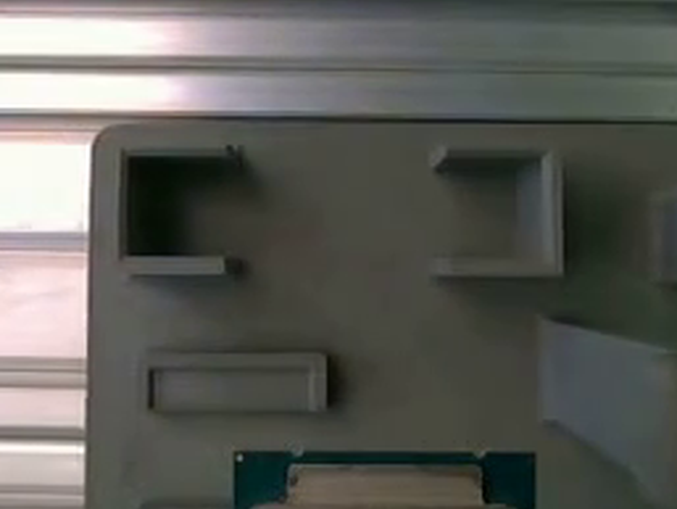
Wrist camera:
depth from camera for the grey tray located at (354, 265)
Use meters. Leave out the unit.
0.330
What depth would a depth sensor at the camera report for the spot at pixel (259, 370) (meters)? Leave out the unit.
0.320
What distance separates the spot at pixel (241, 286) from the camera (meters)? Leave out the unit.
0.330
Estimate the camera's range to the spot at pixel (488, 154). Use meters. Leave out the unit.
0.296
